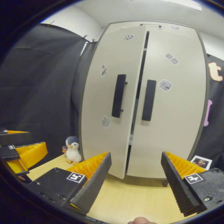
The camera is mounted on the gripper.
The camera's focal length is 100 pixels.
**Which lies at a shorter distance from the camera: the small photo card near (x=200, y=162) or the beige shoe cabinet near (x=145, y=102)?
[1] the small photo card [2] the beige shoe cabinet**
2

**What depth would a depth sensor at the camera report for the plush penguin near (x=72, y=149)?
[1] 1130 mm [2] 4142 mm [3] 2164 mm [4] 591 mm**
4

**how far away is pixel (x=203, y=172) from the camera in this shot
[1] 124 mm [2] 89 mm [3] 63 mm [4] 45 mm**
4

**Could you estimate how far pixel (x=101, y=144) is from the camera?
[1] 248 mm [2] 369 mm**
2

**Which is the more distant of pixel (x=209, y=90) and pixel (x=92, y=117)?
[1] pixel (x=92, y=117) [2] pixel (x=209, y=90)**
2

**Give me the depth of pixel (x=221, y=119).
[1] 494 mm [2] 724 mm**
1

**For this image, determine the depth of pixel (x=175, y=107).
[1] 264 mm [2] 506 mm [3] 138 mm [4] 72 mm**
1

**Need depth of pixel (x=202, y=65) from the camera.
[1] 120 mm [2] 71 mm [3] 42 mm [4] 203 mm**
4

